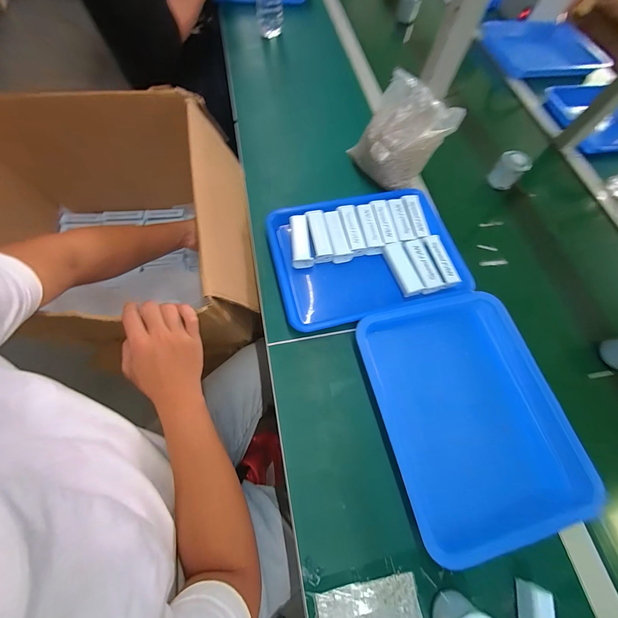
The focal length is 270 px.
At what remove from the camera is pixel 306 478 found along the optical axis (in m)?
0.39

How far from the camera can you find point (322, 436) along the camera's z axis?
40.8 centimetres

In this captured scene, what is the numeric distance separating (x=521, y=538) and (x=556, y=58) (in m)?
1.46

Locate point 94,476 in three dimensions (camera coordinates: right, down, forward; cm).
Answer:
(-19.0, 14.8, 24.2)

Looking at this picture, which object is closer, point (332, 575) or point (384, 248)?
point (332, 575)

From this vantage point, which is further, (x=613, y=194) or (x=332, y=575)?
(x=613, y=194)

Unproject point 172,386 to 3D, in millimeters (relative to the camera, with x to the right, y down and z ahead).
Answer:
(-171, 98, 343)

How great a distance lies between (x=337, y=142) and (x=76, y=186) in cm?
58.0

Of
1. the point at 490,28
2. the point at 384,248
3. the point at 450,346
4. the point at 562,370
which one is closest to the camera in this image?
the point at 450,346

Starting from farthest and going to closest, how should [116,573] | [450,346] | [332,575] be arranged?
[450,346] > [332,575] > [116,573]

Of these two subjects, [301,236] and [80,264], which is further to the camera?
[301,236]

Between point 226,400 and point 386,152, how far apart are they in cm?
59.7

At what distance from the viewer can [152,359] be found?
1.099 feet

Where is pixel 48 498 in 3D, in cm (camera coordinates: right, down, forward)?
(-18.8, 13.7, 19.8)

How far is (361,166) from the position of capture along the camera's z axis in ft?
1.93

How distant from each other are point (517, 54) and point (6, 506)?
154.6cm

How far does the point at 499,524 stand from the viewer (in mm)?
343

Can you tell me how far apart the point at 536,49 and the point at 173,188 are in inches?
51.68

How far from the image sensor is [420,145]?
50.5cm

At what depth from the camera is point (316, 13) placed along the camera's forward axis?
2.656 feet

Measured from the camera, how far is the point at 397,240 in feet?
1.69

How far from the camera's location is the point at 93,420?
280mm

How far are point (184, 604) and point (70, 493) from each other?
14.4 centimetres
